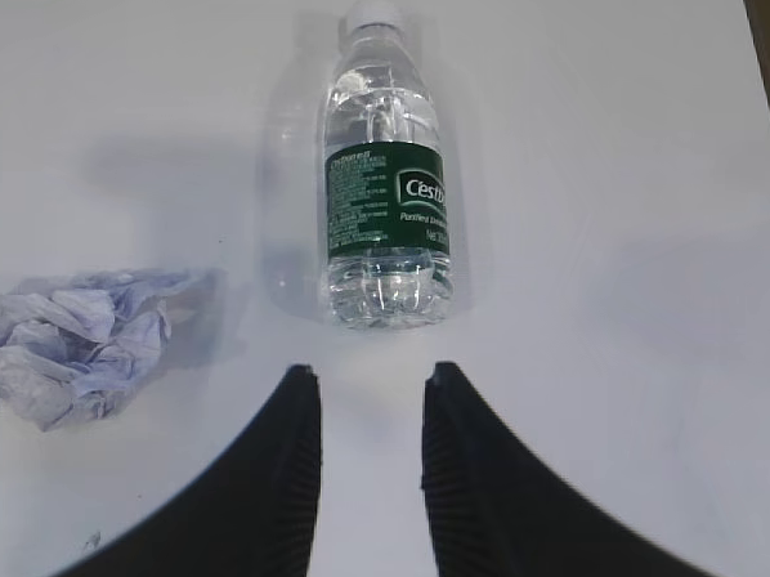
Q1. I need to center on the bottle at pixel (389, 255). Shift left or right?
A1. right

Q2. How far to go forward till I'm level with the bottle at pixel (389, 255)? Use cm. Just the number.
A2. 16.0

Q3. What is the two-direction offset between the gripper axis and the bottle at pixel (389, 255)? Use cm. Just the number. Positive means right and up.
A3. (1.2, -4.8)

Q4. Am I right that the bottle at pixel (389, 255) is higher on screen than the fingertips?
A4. yes

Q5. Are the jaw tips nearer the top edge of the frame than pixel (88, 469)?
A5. yes

